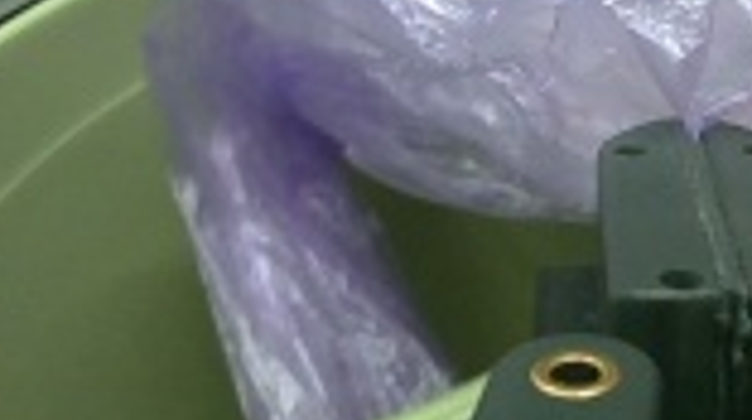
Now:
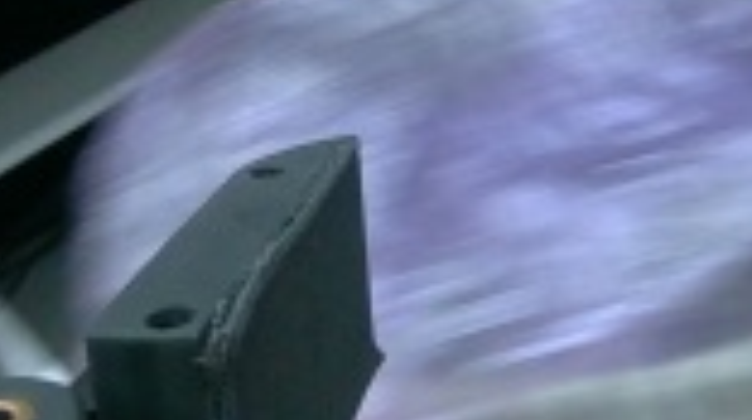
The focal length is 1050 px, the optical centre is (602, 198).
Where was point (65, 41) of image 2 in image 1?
out of view
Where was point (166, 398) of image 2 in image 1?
on the gripper
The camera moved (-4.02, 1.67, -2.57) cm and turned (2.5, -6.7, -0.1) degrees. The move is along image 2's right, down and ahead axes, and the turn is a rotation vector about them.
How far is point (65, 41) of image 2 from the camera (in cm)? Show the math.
In image 1: out of view, so can't triangulate
Depth ≈ 195.7 cm
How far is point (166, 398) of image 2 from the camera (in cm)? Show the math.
In image 1: it moves with the camera, so can't triangulate
Depth ≈ 7.4 cm
